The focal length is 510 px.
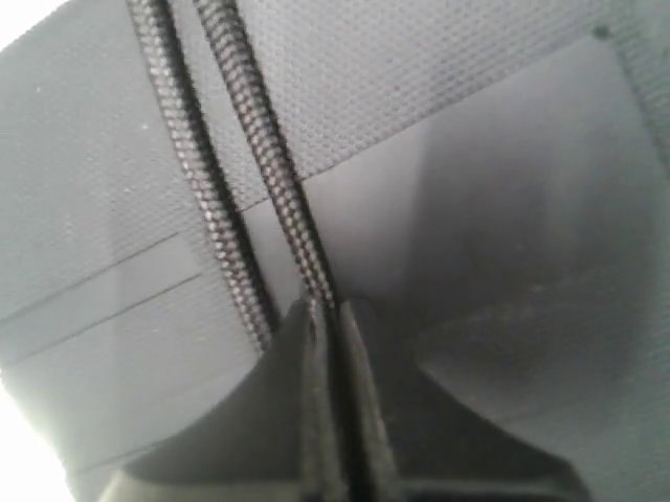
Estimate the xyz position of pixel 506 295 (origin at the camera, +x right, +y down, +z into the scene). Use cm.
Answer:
(3.8, 1.5, 11.3)

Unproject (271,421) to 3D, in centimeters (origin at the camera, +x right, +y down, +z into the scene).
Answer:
(-0.8, 2.5, 6.7)

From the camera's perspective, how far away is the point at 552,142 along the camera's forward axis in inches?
4.03

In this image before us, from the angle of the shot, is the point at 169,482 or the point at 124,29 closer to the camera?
the point at 169,482

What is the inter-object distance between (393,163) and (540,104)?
3.1 centimetres

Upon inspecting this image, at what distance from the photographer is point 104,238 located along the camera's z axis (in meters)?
0.131

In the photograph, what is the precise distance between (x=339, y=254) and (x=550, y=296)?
4.6 cm

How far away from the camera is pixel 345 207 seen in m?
0.111

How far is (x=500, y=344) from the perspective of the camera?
0.116 metres

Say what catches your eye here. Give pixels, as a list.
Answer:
- thin black braided cord [277, 178]

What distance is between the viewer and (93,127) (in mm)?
122

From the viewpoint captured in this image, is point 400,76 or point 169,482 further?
point 400,76

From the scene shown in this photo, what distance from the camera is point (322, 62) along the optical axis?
0.103 metres

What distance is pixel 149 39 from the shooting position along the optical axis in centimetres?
11.0

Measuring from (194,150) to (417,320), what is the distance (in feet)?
0.207

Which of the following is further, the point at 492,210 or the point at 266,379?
the point at 492,210

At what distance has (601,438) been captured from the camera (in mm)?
116

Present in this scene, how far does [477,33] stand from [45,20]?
9.8cm
